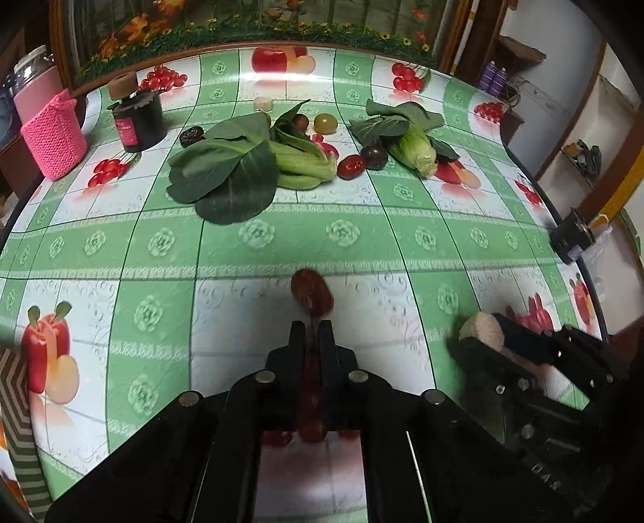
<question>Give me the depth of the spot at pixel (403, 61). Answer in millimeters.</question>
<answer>~260 millimeters</answer>
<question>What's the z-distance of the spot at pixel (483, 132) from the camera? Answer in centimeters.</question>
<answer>~33.0 centimeters</answer>
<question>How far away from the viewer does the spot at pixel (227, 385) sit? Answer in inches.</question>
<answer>~4.4 inches</answer>
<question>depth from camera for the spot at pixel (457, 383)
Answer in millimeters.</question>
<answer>~121 millimeters</answer>
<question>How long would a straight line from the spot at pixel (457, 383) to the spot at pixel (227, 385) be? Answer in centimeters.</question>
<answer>~13.5 centimeters</answer>
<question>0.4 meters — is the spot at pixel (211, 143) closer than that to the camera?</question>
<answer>yes</answer>
